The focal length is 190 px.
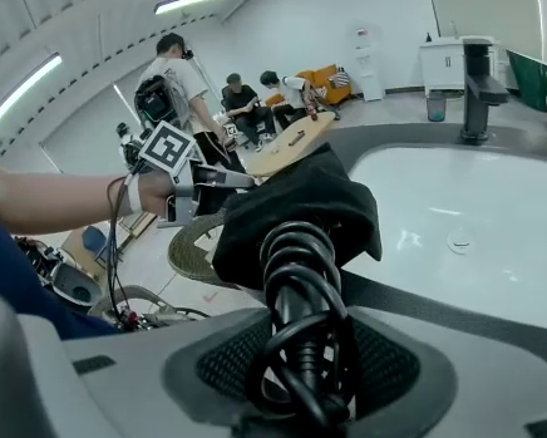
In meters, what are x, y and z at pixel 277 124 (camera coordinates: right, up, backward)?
(0.041, 1.696, -3.197)

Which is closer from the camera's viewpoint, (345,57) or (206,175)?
(206,175)

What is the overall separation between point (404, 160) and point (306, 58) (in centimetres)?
404.4

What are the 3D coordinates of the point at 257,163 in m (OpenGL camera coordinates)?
(-0.133, 0.444, -1.499)

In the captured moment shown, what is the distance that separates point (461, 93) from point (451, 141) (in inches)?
116.95

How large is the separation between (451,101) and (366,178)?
2.928 meters

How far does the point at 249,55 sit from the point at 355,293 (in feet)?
16.971

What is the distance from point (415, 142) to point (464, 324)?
0.344m

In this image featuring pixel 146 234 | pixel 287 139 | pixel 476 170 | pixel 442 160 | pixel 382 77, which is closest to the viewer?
pixel 476 170

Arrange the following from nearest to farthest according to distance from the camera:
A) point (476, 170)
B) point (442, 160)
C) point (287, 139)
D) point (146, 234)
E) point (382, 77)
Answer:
point (476, 170) → point (442, 160) → point (287, 139) → point (382, 77) → point (146, 234)

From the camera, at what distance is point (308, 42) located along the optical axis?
2683mm

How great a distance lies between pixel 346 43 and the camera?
2312mm

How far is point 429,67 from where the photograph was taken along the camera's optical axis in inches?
59.22

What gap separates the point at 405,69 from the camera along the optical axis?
203.8 cm

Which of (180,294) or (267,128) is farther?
(267,128)

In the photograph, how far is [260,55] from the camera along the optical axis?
344.3 cm

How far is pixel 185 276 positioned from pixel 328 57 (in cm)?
399.3

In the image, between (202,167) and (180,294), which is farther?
(180,294)

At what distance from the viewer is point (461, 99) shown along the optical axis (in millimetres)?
1494

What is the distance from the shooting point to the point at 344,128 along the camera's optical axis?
472 mm

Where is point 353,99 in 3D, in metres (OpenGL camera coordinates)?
(1.427, 2.271, -2.968)

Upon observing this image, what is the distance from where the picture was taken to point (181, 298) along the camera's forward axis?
174.1 centimetres

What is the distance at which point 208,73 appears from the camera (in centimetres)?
365.9
